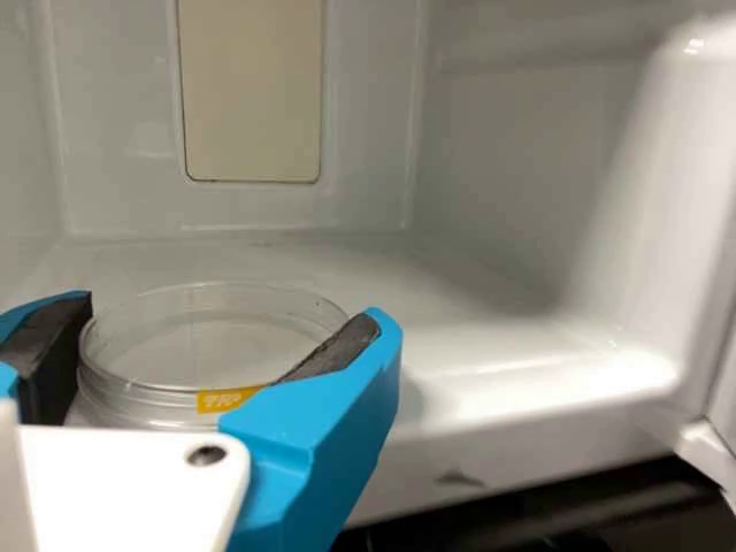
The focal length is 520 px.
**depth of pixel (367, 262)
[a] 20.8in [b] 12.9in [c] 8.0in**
b

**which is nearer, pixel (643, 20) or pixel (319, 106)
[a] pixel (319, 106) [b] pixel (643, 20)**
b

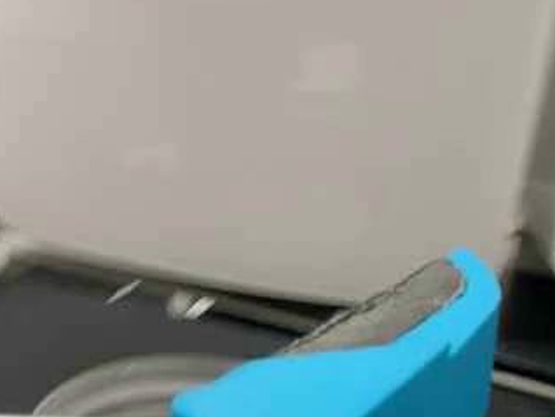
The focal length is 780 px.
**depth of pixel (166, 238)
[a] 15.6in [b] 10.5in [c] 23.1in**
a

